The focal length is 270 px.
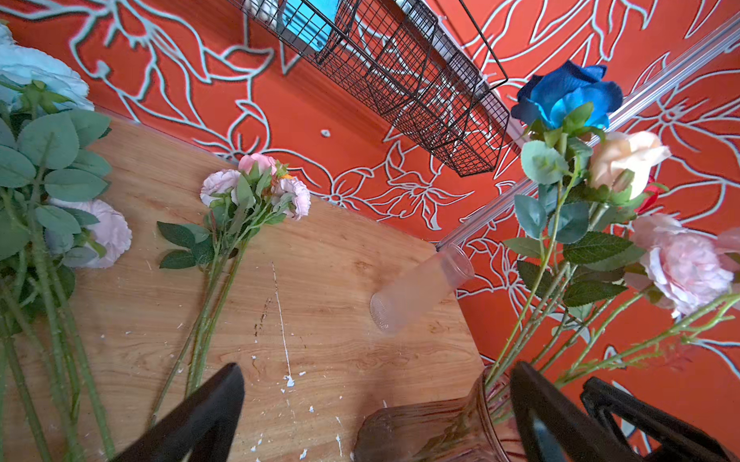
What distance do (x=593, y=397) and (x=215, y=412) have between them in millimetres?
292

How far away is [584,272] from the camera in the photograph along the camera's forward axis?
29.3 cm

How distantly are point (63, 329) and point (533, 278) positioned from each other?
46.5cm

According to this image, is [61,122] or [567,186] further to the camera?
[61,122]

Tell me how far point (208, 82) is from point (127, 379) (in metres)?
0.40

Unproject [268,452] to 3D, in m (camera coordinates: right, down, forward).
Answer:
(-0.114, 0.233, 0.312)

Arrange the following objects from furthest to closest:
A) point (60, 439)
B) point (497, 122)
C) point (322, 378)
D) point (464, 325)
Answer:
1. point (464, 325)
2. point (497, 122)
3. point (322, 378)
4. point (60, 439)

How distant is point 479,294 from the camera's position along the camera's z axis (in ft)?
2.76

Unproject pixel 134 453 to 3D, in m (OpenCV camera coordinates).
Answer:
(-0.053, 0.047, 0.063)

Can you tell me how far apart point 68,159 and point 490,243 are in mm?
901

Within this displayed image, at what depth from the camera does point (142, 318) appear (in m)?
0.30

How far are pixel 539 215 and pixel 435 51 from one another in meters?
0.35

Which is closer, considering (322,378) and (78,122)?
(78,122)

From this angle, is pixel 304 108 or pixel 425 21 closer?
pixel 425 21

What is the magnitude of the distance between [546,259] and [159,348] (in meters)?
0.40

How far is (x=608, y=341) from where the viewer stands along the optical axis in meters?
0.59

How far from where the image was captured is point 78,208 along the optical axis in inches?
10.75

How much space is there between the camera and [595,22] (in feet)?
1.58

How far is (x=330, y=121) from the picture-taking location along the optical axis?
53.0 cm

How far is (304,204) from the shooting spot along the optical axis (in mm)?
467

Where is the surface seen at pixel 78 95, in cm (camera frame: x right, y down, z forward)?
(-31.4, -13.8, 29.1)

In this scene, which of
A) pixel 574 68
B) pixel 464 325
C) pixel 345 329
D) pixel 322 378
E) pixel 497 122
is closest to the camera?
pixel 574 68

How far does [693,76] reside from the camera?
0.58m
